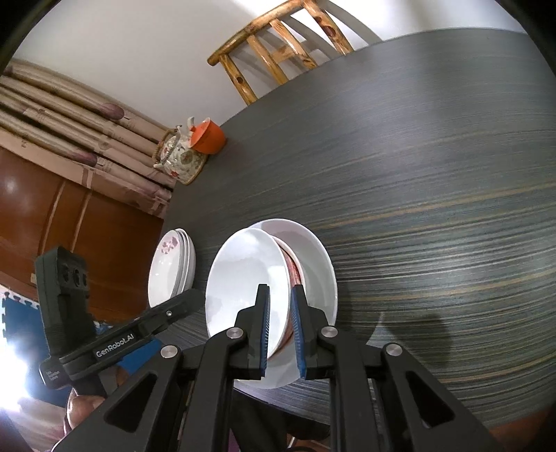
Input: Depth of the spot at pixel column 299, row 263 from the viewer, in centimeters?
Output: Around 14.9 centimeters
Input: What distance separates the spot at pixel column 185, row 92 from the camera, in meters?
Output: Around 0.646 meters
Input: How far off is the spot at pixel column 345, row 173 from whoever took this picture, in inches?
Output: Around 9.2 inches
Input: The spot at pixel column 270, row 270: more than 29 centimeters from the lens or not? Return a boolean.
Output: False
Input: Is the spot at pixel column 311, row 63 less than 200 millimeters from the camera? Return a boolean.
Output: False
